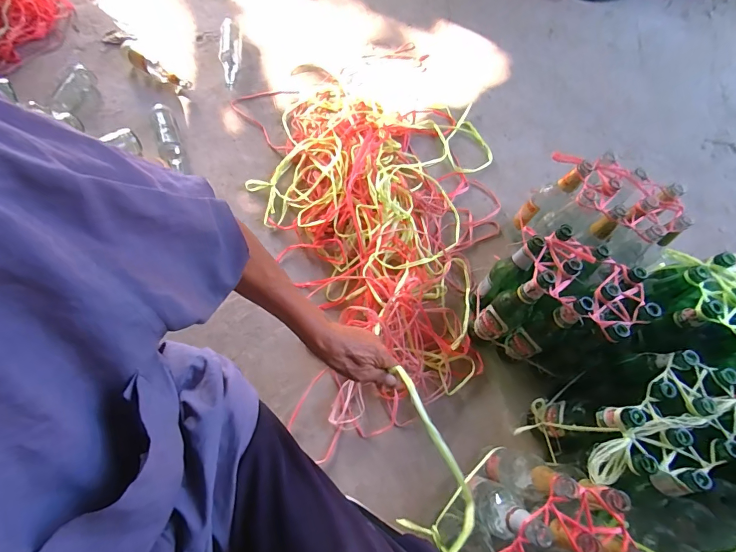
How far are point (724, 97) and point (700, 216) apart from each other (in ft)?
1.490

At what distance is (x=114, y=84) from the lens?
1119 millimetres

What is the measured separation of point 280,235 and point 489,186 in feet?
1.876

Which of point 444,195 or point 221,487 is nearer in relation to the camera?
point 221,487

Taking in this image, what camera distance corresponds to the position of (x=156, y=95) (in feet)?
3.651

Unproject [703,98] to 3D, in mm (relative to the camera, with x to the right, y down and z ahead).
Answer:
(1009, -533, 1145)

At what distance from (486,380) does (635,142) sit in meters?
0.841

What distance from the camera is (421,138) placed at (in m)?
1.067

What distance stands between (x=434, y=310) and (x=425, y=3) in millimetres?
1098

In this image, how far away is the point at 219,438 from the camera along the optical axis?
378mm

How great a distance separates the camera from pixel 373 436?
2.460 ft

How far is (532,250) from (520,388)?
298mm

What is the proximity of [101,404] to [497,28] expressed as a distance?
1.475 meters

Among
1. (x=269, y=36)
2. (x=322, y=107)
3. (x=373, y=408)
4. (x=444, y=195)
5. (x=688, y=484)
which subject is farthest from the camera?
(x=269, y=36)

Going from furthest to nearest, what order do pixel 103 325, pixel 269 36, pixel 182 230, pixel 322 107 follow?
pixel 269 36, pixel 322 107, pixel 182 230, pixel 103 325

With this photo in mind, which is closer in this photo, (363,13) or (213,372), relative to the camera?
(213,372)

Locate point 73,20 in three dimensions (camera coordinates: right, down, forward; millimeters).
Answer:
(-916, -795, 1185)

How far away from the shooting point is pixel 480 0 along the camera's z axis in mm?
1284

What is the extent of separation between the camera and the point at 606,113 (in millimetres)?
1112

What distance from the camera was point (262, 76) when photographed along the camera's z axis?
1179 mm

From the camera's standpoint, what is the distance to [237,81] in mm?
1131

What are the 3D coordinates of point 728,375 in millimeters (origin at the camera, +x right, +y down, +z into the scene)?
(542, 149, 572)

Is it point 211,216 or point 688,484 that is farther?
point 688,484
